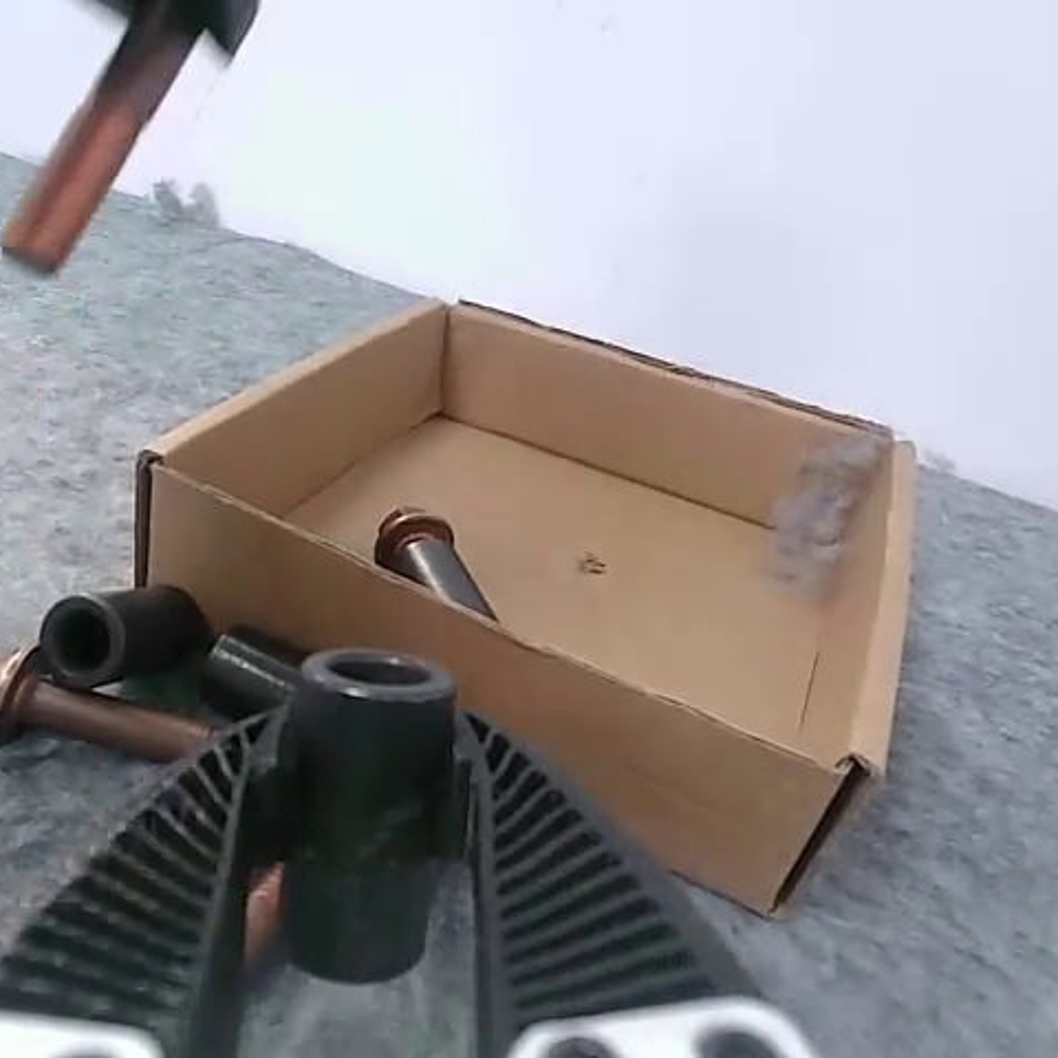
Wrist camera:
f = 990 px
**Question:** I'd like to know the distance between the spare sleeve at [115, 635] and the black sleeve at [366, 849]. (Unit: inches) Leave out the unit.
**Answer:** 3.7

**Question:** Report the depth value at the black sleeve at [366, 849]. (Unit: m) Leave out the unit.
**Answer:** 0.111

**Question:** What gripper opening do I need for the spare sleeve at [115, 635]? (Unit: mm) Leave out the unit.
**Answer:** 17

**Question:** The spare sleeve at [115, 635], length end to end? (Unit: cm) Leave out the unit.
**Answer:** 3.5

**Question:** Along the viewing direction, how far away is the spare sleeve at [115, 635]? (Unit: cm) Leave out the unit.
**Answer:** 18.8

